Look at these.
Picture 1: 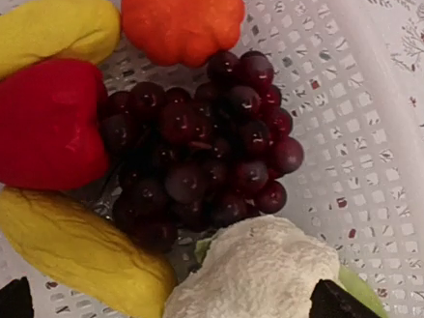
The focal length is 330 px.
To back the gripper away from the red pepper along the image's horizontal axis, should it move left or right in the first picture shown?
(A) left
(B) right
B
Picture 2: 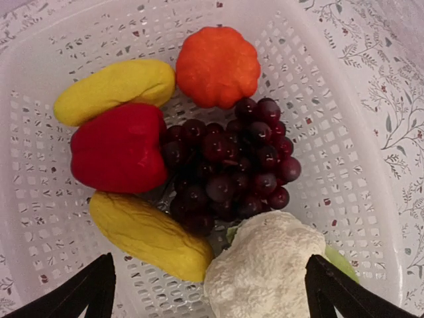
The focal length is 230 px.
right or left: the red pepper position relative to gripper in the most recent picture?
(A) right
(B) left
B
